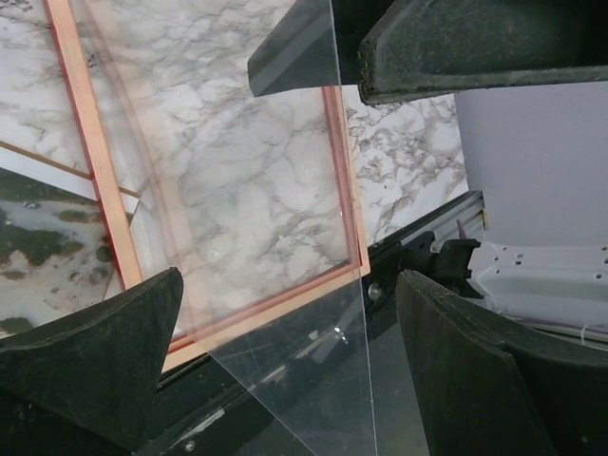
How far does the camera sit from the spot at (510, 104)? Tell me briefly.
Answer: The spot at (510, 104) is at a depth of 70.0 centimeters.
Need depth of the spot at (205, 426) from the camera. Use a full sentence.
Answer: In this image, the depth of the spot at (205, 426) is roughly 42.5 centimeters.
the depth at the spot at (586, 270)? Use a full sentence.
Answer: The image puts the spot at (586, 270) at a depth of 39.9 centimeters.
